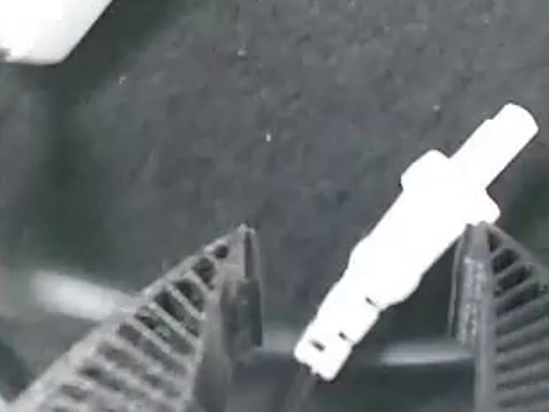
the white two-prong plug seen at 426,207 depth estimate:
12.7 centimetres.
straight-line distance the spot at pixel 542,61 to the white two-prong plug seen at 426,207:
3.7 centimetres.
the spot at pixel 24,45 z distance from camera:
16.5 centimetres.
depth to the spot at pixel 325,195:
15.3 centimetres.
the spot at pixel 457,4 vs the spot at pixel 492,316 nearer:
The spot at pixel 492,316.
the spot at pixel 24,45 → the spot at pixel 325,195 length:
6.8 centimetres.
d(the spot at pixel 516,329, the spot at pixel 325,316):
3.5 centimetres.
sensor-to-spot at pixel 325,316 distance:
13.2 centimetres.
